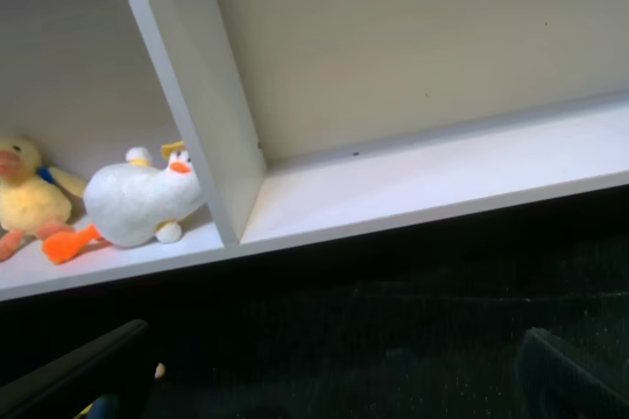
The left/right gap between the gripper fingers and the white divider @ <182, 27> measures 0.12 meters left.
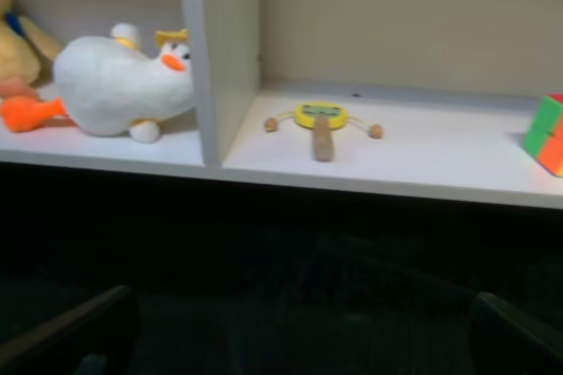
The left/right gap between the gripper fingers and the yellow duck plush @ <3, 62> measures 0.29 meters left.
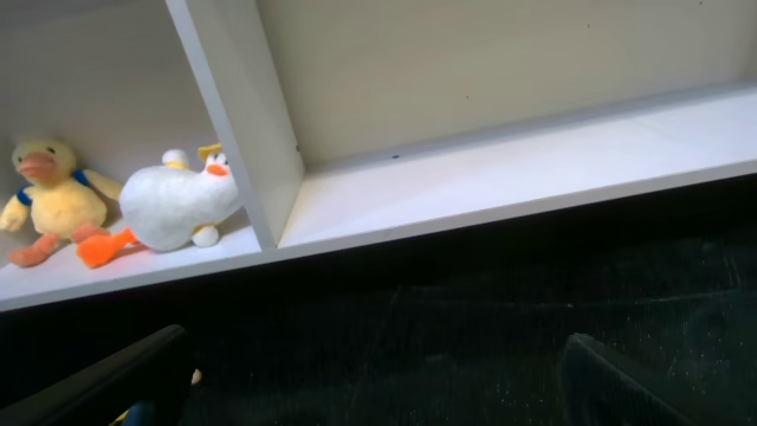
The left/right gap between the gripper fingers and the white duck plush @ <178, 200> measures 0.18 meters left.
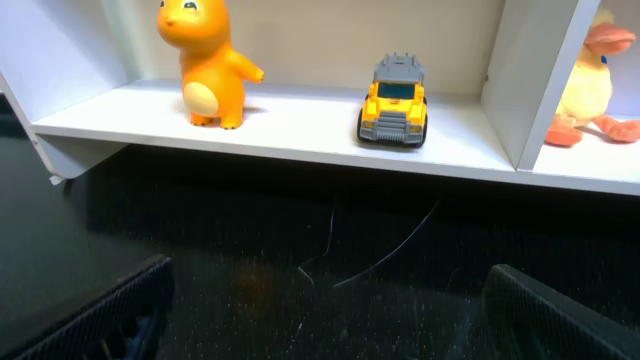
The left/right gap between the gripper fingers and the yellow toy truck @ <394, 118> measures 0.06 meters right.
